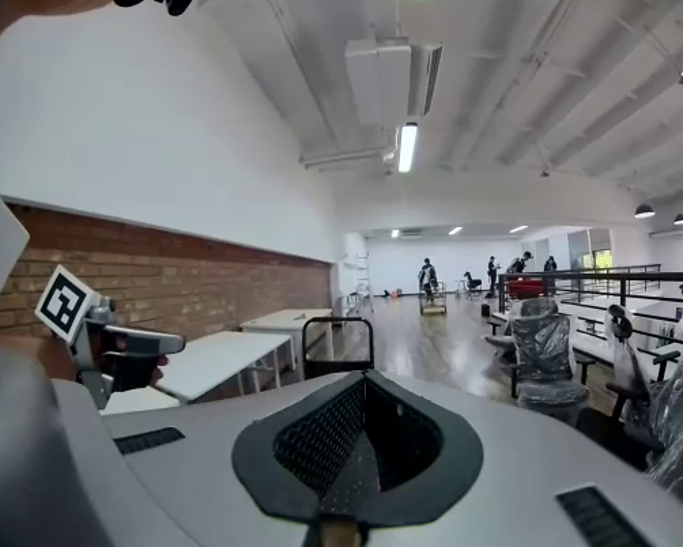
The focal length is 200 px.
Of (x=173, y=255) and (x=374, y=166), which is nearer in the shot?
(x=173, y=255)

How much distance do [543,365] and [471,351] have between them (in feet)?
4.249

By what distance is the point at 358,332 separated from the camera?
12.706 feet

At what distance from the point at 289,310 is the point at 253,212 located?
113.1 cm

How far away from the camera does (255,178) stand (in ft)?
5.641

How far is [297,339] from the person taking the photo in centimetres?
153.1

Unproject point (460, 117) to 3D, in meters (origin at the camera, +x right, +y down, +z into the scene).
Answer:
(1.760, -2.392, 2.369)

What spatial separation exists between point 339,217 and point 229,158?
10.692 ft

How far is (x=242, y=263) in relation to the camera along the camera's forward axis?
5.775 ft

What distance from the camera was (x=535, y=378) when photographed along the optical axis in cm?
111.2

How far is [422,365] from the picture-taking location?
2.215 metres

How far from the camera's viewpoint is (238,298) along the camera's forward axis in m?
1.676

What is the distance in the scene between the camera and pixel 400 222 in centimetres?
416.9

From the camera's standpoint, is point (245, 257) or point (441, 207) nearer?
point (245, 257)

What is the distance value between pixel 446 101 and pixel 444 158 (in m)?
1.575

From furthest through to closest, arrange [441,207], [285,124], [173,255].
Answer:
[441,207]
[285,124]
[173,255]

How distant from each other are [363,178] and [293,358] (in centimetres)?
385.3

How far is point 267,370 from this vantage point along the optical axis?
4.341 ft

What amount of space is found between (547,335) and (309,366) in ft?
6.361

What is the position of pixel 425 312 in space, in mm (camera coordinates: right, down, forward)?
(2147, 1008, 4971)

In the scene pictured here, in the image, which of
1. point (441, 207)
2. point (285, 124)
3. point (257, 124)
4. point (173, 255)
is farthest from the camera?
point (441, 207)

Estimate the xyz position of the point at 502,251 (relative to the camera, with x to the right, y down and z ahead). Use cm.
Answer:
(436.0, -62.0, 460.7)

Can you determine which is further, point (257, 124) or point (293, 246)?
point (293, 246)
